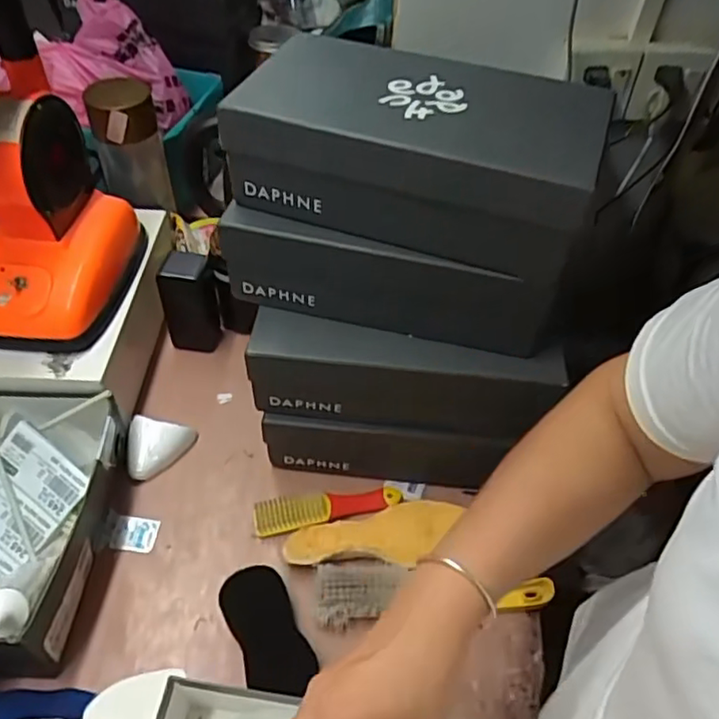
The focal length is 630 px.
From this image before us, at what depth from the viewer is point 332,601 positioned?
59.3 cm

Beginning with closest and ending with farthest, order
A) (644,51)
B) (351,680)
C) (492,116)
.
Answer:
1. (351,680)
2. (492,116)
3. (644,51)

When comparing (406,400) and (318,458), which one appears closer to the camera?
(406,400)

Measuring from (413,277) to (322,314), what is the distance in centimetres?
10.7

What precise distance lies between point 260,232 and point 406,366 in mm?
176

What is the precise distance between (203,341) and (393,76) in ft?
1.374

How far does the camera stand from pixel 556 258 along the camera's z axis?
491 millimetres

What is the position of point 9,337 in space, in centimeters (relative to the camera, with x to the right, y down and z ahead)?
(-36.1, -2.2, 65.2)

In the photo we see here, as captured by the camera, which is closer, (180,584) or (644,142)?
(180,584)

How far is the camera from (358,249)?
1.777ft

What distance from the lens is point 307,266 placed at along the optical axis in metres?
0.568

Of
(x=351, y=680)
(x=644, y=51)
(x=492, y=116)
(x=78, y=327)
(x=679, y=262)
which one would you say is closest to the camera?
(x=351, y=680)

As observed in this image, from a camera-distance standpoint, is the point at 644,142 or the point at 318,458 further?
the point at 644,142

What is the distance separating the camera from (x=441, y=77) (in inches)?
21.06

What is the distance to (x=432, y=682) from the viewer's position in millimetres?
325

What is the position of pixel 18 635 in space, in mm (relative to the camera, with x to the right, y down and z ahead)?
(-269, 218, 499)

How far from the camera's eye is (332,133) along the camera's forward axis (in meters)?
0.481

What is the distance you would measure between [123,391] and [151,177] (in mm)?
320

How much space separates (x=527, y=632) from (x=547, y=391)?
0.774 ft

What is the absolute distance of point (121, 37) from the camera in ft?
2.901

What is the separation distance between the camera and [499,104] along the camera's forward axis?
519 mm

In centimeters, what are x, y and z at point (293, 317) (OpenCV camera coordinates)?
(-6.4, -4.1, 61.3)

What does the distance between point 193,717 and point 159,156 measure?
0.644 m
